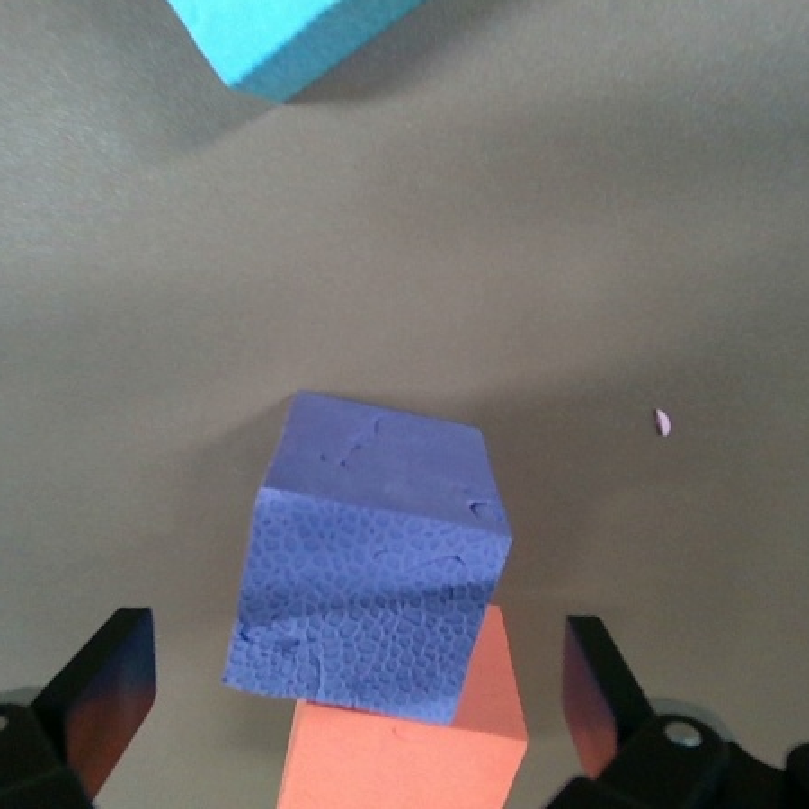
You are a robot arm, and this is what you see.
### Give the two-axis move, ignoring depth, that centers the gripper on the purple block @ [369, 567]. [millimeters]
3mm to the right, 20mm up.

### How much should the hand move in the plane normal to the approach direction to point right at the orange block @ [407, 748]?
(1) 11mm to the right, 37mm down (2) 11mm to the right, 37mm up
(1)

### How far forward must the end effector still travel before its fingertips draw even with the orange block @ [407, 748]?
(1) 18mm (2) 35mm (3) 131mm (4) 67mm
(1)

